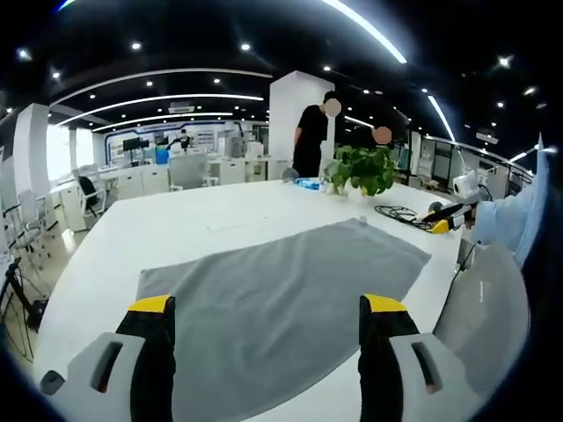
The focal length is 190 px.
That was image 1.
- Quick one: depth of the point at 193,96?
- 4.62 m
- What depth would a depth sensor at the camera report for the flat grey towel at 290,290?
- 0.32 m
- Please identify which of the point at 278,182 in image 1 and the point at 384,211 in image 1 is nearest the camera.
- The point at 384,211 in image 1
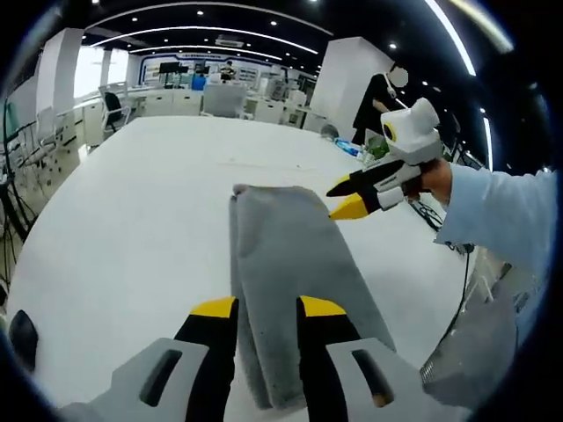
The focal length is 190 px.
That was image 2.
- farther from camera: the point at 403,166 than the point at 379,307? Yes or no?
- No
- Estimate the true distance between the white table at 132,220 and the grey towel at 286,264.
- 0.25 m
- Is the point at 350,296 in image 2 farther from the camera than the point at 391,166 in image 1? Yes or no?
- No
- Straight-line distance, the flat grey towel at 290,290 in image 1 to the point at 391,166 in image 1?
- 0.78 m
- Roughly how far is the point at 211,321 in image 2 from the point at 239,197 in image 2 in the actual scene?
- 0.28 m
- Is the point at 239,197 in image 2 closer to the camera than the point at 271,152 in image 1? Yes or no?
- Yes
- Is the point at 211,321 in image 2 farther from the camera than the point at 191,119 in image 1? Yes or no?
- No
